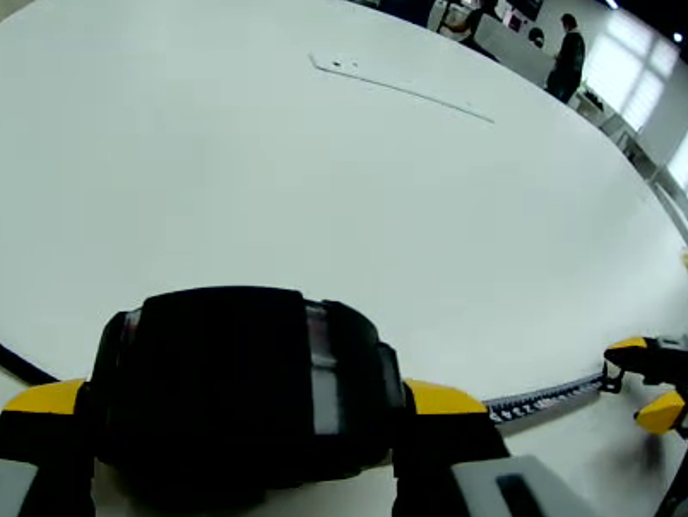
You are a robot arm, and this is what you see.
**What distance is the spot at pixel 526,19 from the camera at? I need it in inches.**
134.7 in

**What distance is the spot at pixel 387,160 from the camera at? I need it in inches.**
11.5 in

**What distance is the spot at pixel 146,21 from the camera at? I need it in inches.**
13.1 in

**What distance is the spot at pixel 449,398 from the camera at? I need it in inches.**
4.0 in

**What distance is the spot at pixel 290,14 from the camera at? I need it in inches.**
20.5 in

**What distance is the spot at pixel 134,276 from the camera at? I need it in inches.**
5.7 in

